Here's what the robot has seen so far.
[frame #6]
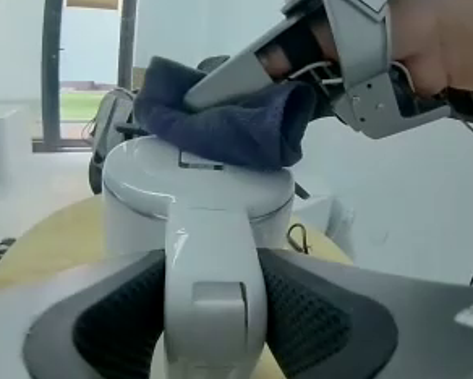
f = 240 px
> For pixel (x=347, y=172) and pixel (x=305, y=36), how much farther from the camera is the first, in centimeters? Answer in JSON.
{"result_cm": 107.9}
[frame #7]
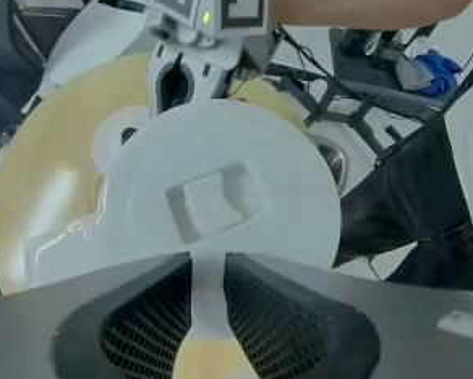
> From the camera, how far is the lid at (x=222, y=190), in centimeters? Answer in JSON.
{"result_cm": 12.7}
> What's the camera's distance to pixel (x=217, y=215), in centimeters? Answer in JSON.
{"result_cm": 12.4}
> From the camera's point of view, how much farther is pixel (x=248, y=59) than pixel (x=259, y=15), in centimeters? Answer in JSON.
{"result_cm": 3.0}
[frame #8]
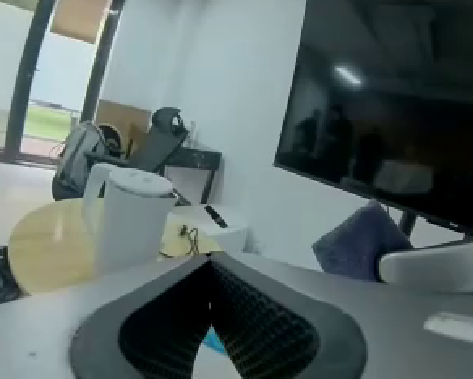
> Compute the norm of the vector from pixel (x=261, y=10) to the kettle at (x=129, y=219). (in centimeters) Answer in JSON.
{"result_cm": 185.3}
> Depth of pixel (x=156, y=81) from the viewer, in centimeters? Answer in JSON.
{"result_cm": 259.0}
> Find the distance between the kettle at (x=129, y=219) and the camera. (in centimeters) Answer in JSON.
{"result_cm": 43.1}
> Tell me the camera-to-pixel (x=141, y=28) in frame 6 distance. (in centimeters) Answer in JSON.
{"result_cm": 195.1}
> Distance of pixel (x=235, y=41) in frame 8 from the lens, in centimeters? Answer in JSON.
{"result_cm": 177.8}
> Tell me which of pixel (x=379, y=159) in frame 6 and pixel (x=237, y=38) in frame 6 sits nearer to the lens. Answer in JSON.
{"result": "pixel (x=379, y=159) in frame 6"}
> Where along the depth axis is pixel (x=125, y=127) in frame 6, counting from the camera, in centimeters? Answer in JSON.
{"result_cm": 80.3}
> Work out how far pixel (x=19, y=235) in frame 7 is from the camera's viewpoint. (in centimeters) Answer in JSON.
{"result_cm": 32.5}
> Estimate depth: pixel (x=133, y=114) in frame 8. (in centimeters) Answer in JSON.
{"result_cm": 244.6}
